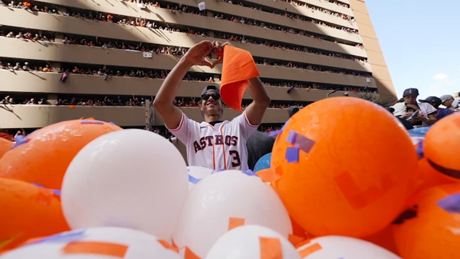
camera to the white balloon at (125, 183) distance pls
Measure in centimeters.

67.2 centimeters

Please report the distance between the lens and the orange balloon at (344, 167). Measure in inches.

25.4 inches

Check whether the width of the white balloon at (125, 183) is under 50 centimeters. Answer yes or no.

Yes

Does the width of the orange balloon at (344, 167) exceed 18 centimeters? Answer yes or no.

Yes

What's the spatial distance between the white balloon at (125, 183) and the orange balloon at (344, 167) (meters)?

0.485 meters

